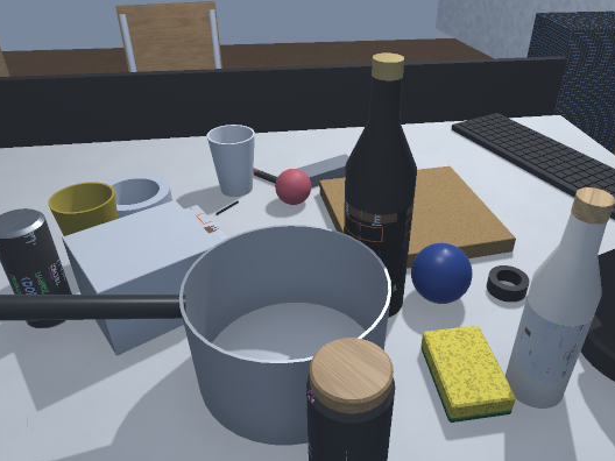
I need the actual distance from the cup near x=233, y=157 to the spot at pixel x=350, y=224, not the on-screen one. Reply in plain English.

31.2 cm

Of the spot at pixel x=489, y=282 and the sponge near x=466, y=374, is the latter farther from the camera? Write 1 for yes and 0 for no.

0

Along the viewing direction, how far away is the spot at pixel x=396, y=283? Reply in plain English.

Looks like 60.8 cm.

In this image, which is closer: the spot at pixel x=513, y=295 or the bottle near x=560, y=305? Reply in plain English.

The bottle near x=560, y=305 is the nearer one.

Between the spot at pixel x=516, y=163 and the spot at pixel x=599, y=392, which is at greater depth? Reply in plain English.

The spot at pixel x=516, y=163, by depth.

